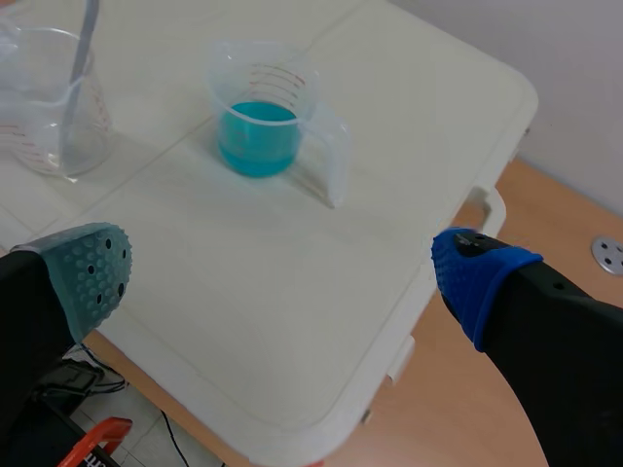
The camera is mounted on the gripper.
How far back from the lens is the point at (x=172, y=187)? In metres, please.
Depth: 0.352 metres.
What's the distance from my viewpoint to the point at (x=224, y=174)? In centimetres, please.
I'd estimate 36.9 centimetres.
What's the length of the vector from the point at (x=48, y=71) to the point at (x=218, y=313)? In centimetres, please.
Approximately 24.8 centimetres.
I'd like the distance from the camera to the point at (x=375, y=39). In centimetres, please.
The point at (x=375, y=39) sits about 51.2 centimetres away.
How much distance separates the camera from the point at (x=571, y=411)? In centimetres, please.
It's 7.0 centimetres away.
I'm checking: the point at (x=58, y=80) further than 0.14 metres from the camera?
yes
